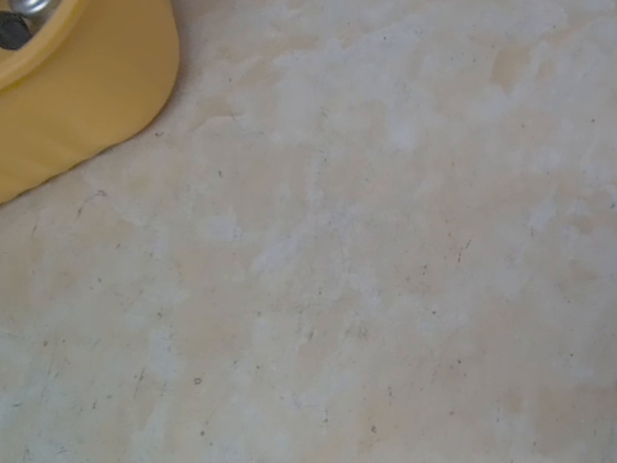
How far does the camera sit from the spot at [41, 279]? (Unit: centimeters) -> Estimated at 29.9 centimeters.
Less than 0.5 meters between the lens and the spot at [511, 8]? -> Yes.
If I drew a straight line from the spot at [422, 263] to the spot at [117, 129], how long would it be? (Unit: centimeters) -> It comes to 15.3 centimeters.
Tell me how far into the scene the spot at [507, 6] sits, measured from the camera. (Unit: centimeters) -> It's about 23.1 centimeters away.
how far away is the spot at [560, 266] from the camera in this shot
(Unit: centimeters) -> Roughly 18.9 centimeters from the viewpoint.
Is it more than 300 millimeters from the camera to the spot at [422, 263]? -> No.
